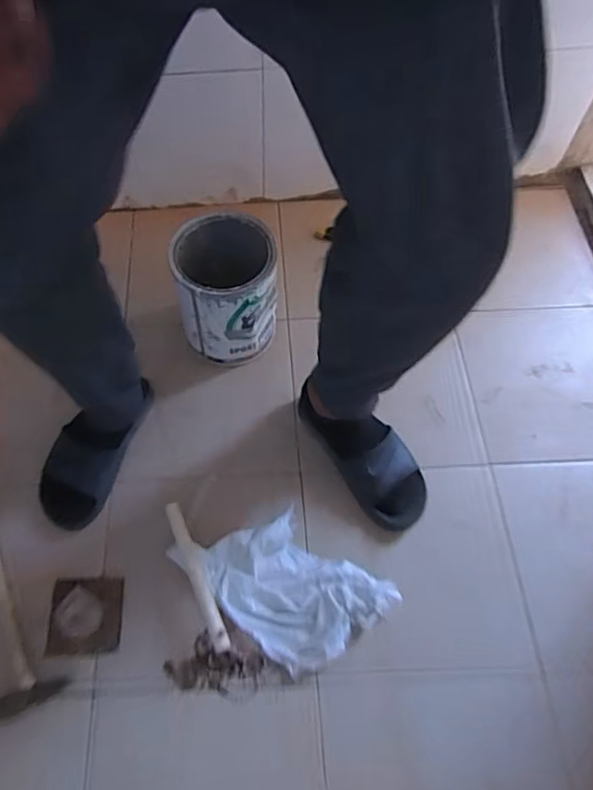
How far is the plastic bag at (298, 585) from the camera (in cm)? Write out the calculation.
Edges: (195, 597), (402, 597)
Real span ≈ 29.7 cm
Span in pixels = 402 - 195 = 207 px
Focal length ≈ 590 px
Distance from the camera = focal length · real span / span in pixels = 590 · 29.7 / 207 = 84.7 cm
